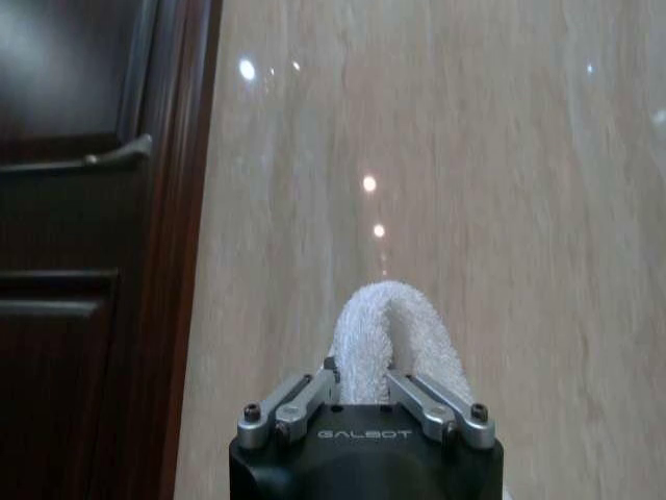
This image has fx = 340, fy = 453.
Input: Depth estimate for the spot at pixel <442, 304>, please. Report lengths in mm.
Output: 291 millimetres.
